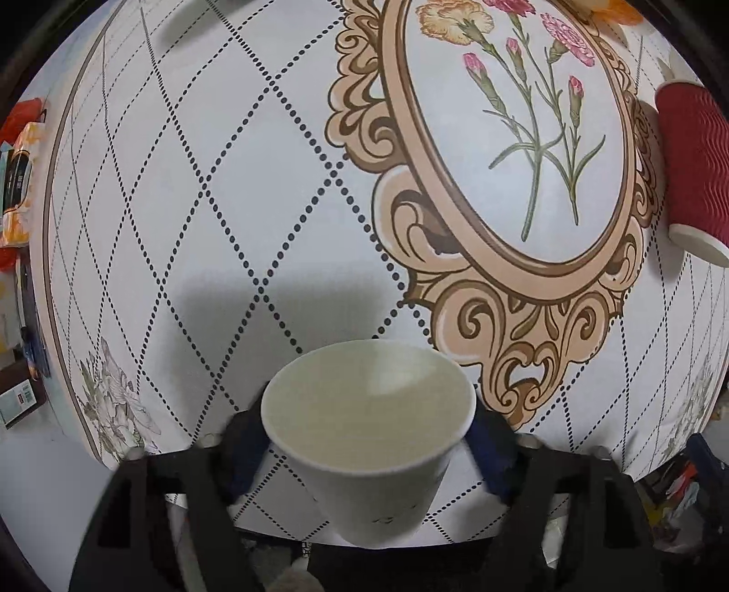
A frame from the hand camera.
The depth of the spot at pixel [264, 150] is 11.3 centimeters.
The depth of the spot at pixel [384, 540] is 9.8 centimeters.
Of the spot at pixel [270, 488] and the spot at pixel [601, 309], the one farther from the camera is the spot at pixel [270, 488].
